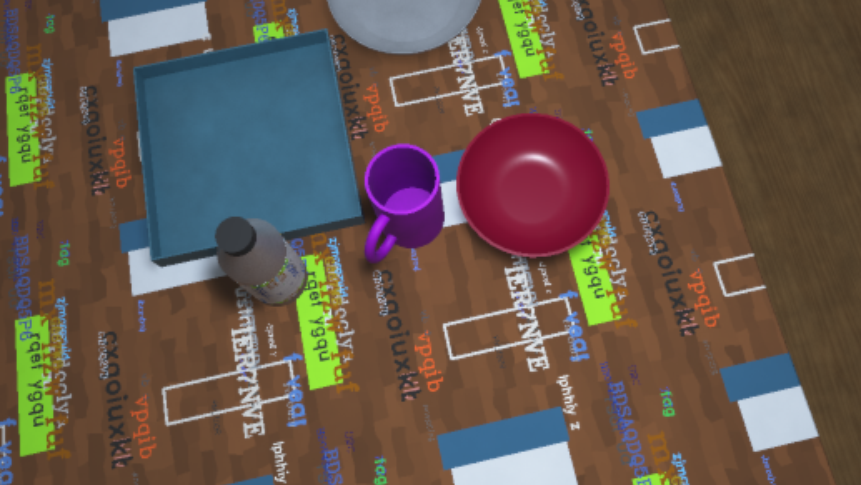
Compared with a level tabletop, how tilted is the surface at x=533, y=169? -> 0 degrees
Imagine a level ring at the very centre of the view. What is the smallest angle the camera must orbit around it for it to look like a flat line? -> 74 degrees
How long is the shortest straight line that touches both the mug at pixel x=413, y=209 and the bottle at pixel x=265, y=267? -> 2.5 in
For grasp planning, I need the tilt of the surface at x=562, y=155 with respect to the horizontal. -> 36 degrees
